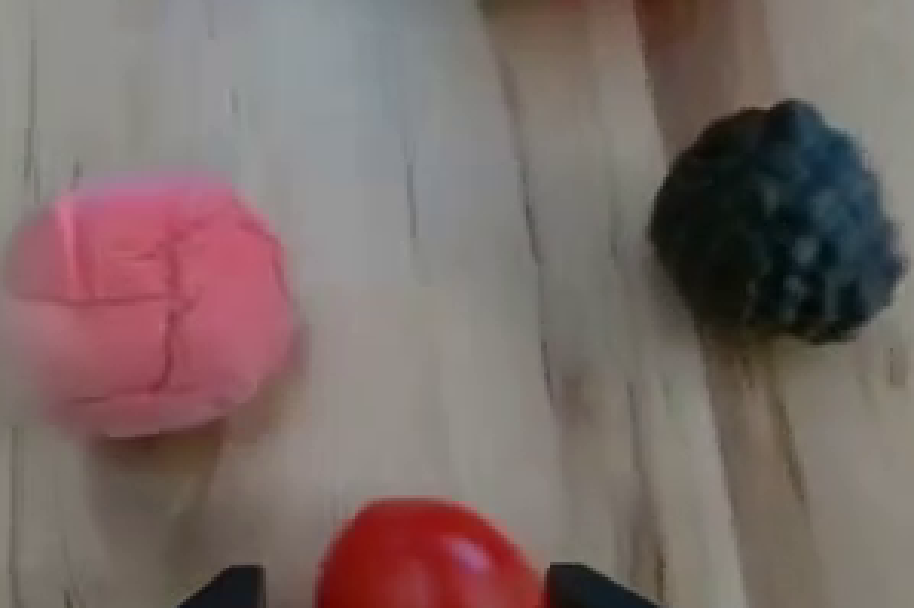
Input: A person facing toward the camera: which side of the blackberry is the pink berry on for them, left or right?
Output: right
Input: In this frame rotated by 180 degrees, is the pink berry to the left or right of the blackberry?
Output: right
